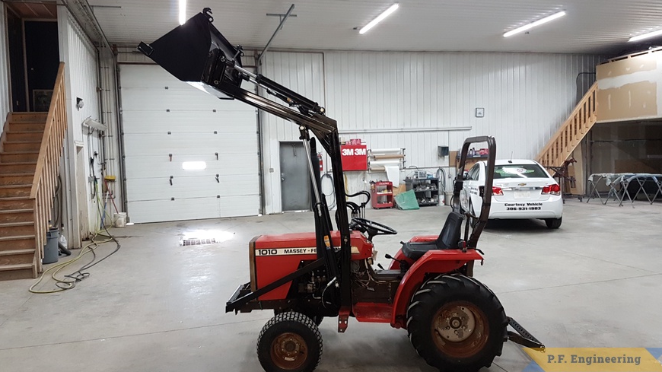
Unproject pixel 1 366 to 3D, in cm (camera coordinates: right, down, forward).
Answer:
(-268, 147, 350)

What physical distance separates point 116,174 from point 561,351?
39.0 feet

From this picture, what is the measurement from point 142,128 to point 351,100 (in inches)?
251

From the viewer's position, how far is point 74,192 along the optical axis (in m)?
8.61

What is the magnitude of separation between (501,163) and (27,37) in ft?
38.4

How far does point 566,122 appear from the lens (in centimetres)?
1501

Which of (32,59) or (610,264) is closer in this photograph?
(610,264)

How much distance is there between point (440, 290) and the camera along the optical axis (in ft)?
10.1

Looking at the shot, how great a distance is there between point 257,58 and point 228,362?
11.1 m

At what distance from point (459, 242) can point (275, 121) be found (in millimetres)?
10712

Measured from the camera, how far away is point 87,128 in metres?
10.2

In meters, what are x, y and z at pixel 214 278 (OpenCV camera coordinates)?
(-1.64, 1.29, 6.01)

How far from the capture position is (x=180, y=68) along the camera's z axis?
289cm

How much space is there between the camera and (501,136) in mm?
15113

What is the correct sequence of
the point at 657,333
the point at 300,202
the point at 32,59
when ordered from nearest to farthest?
the point at 657,333
the point at 32,59
the point at 300,202

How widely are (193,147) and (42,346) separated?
9335mm

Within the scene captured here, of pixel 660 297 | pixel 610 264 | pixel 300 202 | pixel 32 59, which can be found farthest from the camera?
pixel 300 202

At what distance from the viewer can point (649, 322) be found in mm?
4023

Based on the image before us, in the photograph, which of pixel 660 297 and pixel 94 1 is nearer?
pixel 660 297

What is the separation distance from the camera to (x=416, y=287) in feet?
10.9

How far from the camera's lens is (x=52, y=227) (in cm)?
776

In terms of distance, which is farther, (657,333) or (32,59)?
(32,59)

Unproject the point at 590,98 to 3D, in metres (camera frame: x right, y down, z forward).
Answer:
(9.07, -3.06, 14.90)
